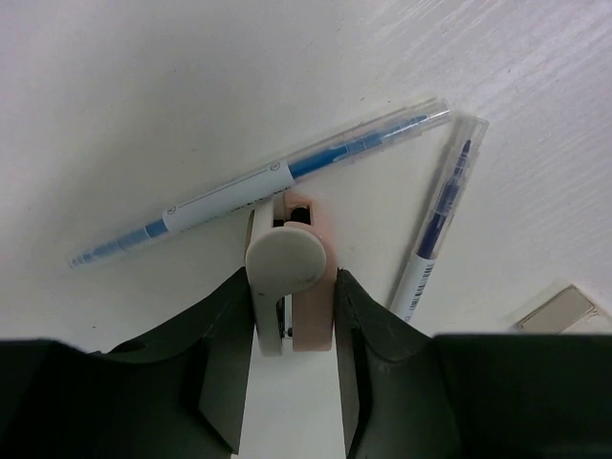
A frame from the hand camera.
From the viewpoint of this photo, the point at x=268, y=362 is 18.5 cm away.
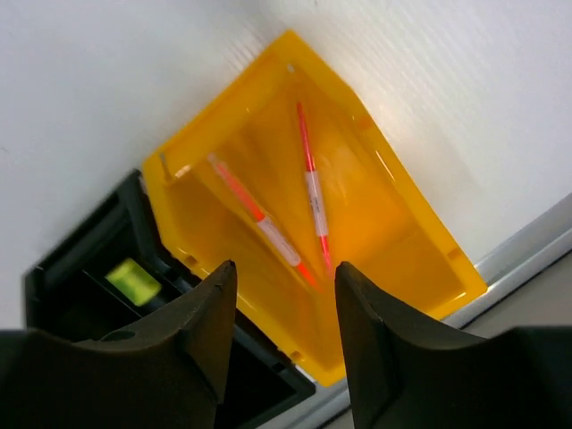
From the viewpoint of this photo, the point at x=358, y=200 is 25.8 cm away.
